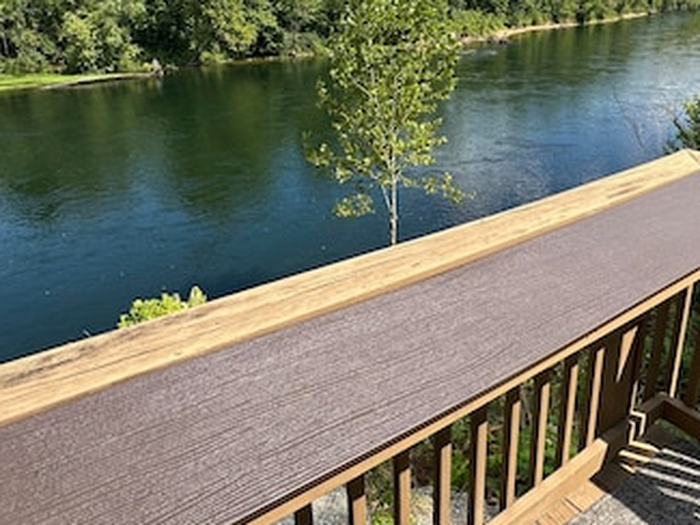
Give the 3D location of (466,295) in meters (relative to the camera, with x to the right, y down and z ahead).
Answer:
(0.20, 0.05, 1.00)

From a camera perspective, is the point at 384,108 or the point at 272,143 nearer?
the point at 384,108

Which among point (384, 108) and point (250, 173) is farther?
point (250, 173)

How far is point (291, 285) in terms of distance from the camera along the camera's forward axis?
102 centimetres

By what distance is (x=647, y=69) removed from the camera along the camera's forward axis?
734 inches

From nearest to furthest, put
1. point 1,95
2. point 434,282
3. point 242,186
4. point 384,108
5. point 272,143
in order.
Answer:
point 434,282 → point 384,108 → point 242,186 → point 272,143 → point 1,95

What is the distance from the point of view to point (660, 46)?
2347 centimetres

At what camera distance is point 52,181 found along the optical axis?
42.0 ft

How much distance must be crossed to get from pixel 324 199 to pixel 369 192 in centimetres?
95

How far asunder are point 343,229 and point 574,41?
2267 cm

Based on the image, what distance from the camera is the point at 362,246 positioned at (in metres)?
9.61

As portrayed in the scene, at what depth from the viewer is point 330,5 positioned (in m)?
25.6

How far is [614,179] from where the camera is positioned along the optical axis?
1.48m

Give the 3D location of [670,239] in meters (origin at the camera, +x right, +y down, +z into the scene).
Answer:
(0.66, -0.05, 1.14)

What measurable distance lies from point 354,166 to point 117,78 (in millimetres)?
16352

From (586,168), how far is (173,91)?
566 inches

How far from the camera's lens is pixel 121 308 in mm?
8614

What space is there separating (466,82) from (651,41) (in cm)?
1292

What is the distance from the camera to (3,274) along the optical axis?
9.72 m

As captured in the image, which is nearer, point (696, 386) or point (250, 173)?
point (696, 386)

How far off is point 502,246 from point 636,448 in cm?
99

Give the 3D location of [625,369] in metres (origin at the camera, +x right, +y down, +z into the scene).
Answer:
(0.77, 0.29, 1.62)

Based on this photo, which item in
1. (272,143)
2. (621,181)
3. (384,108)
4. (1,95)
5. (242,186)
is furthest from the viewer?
(1,95)
